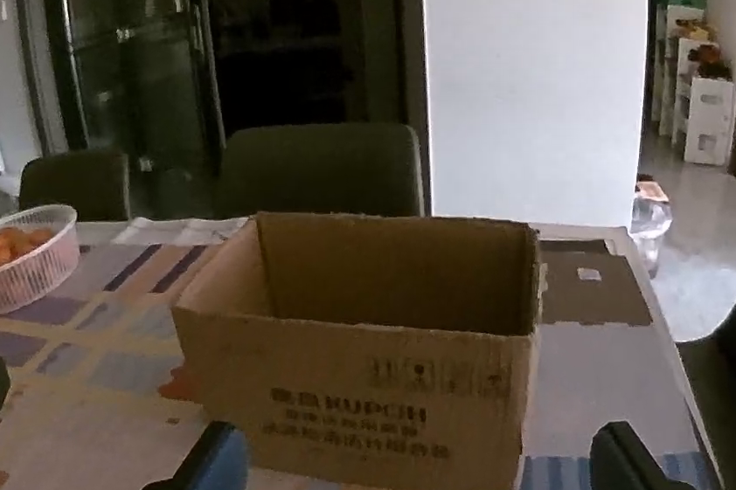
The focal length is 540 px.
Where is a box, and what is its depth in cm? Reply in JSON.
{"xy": [369, 348], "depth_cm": 30.4}
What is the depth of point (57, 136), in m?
1.784
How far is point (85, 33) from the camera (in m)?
1.618
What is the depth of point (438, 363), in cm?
30.1
